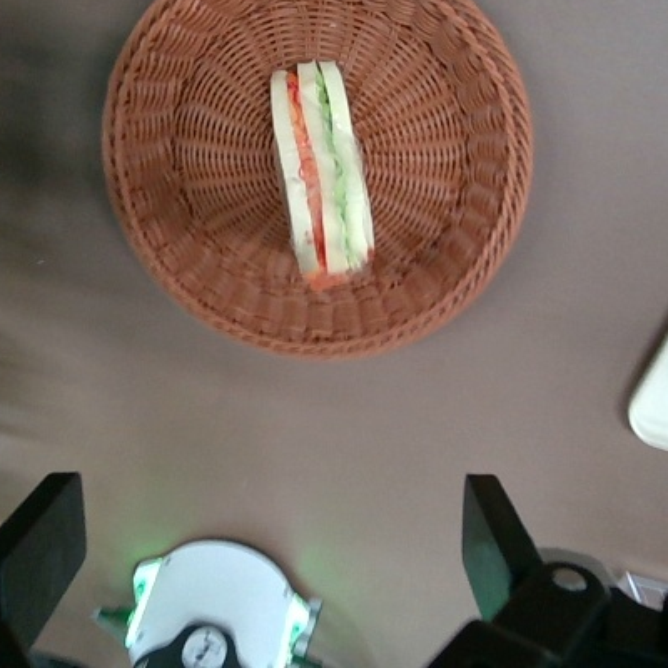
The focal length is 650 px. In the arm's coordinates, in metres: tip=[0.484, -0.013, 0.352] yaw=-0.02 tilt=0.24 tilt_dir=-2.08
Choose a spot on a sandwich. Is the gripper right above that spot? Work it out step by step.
Sandwich: pixel (323, 167)
Where the gripper would land: (352, 208)
Offset right in the picture ≈ -0.019 m
Offset up in the picture ≈ 0.022 m
Picture right, in the arm's axes = (cos(yaw), sin(yaw)) = (cos(-0.02), sin(-0.02)) = (1.000, -0.020)
Picture up, in the arm's axes = (-sin(yaw), cos(yaw)) = (0.020, 1.000)
Move = offset right × picture right + offset up × picture up = -0.019 × (1.000, -0.020) + 0.022 × (0.020, 1.000) = (-0.019, 0.022) m
New position = tip + move = (0.484, -0.013) + (-0.019, 0.022) = (0.465, 0.009) m
Distance to move = √((-0.019)² + 0.022²) = 0.029 m
Lined up (within 0.02 m)? 0.029 ≥ 0.02, so no
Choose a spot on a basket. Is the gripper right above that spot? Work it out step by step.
Basket: pixel (458, 67)
Where the gripper would land: (352, 208)
Offset right in the picture ≈ 0.064 m
Offset up in the picture ≈ 0.077 m
Picture right, in the arm's axes = (cos(yaw), sin(yaw)) = (cos(-0.02), sin(-0.02)) = (1.000, -0.020)
Picture up, in the arm's axes = (-sin(yaw), cos(yaw)) = (0.020, 1.000)
Move = offset right × picture right + offset up × picture up = 0.064 × (1.000, -0.020) + 0.077 × (0.020, 1.000) = (0.066, 0.076) m
New position = tip + move = (0.484, -0.013) + (0.066, 0.076) = (0.550, 0.063) m
Distance to move = √(0.066² + 0.076²) = 0.101 m
Lined up (within 0.02 m)? 0.101 ≥ 0.02, so no
